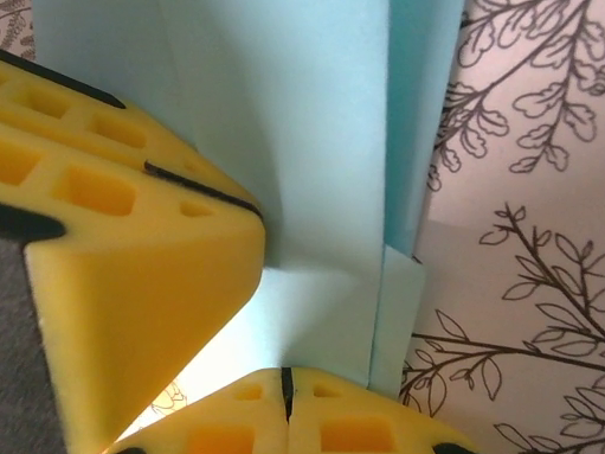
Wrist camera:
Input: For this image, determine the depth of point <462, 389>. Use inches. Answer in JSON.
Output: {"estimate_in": 3.0}
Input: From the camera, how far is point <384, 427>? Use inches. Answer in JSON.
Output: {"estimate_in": 2.8}
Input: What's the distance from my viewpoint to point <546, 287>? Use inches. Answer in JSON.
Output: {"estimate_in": 2.5}
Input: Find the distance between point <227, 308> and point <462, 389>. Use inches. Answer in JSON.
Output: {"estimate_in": 1.6}
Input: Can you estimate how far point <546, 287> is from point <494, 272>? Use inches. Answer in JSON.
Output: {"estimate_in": 0.3}
